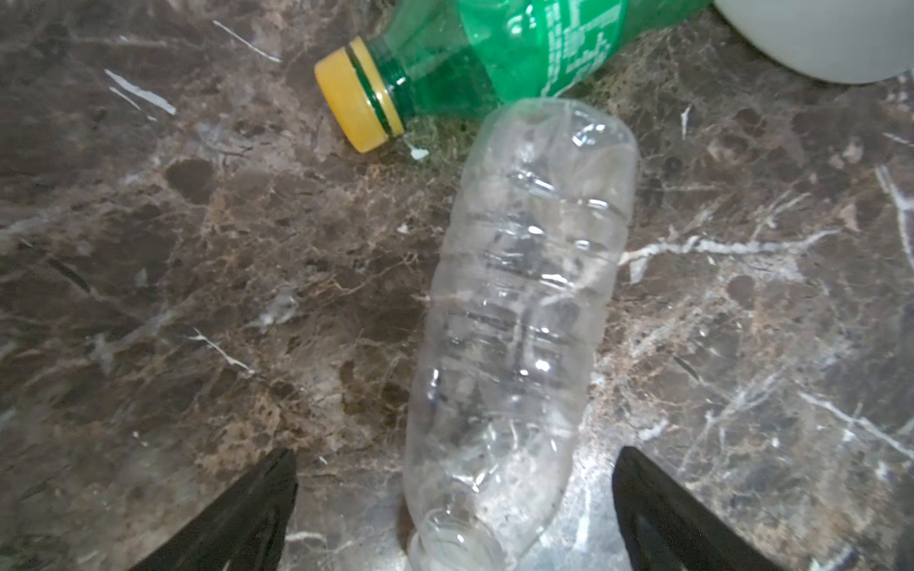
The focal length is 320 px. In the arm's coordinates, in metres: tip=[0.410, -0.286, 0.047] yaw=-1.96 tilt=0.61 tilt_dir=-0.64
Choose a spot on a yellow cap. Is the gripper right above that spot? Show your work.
Yellow cap: pixel (350, 92)
Going straight down, the gripper lands at: (435, 433)
Gap right in the image ≈ -0.032 m
Gap up in the image ≈ 0.109 m
Image right, in the arm's axes = (cos(yaw), sin(yaw)) = (cos(-1.96), sin(-1.96)) = (-0.379, -0.925)
Image up, in the arm's axes = (-sin(yaw), cos(yaw)) = (0.925, -0.379)
Move = gap right × image right + gap up × image up = -0.032 × (-0.379, -0.925) + 0.109 × (0.925, -0.379) = (0.113, -0.012) m
New position = tip + move = (0.410, -0.286) + (0.113, -0.012) = (0.523, -0.298) m
Distance to move = √(0.113² + (-0.012)²) = 0.114 m
Lined up (within 0.02 m)? 0.114 ≥ 0.02, so no
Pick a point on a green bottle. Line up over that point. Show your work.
Green bottle: pixel (461, 56)
Going straight down, the gripper lands at: (435, 433)
Gap right in the image ≈ 0.002 m
Gap up in the image ≈ 0.119 m
Image right, in the arm's axes = (cos(yaw), sin(yaw)) = (cos(-1.96), sin(-1.96)) = (-0.379, -0.925)
Image up, in the arm's axes = (-sin(yaw), cos(yaw)) = (0.925, -0.379)
Move = gap right × image right + gap up × image up = 0.002 × (-0.379, -0.925) + 0.119 × (0.925, -0.379) = (0.109, -0.047) m
New position = tip + move = (0.410, -0.286) + (0.109, -0.047) = (0.519, -0.333) m
Distance to move = √(0.109² + (-0.047)²) = 0.119 m
Lined up before the move (within 0.02 m)? 0.119 ≥ 0.02, so no
